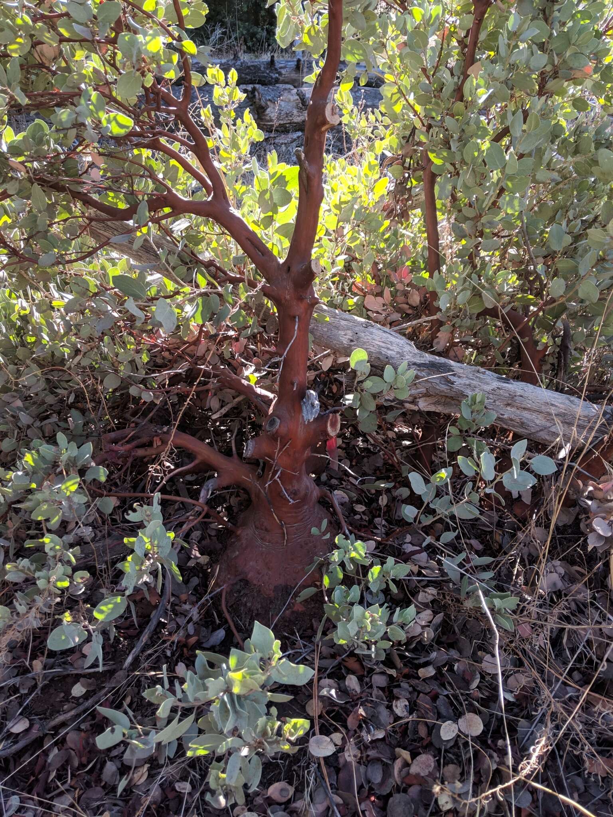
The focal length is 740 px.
nearer the camera? the thick branch near (432, 233) or the forked trunk near (287, 472)
forked trunk
camera to the manzanita shrub near (218, 717) distance pls
[cm] A rough figure will do. Just the number.
85
how far the forked trunk near (287, 472) from the thick branch near (432, 233)
[cm] A rough figure will do. Just the number.
55
